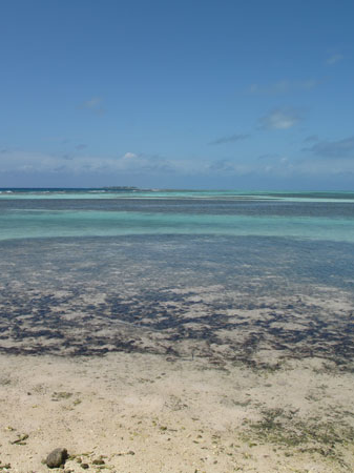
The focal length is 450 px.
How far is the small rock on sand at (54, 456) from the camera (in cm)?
280.9
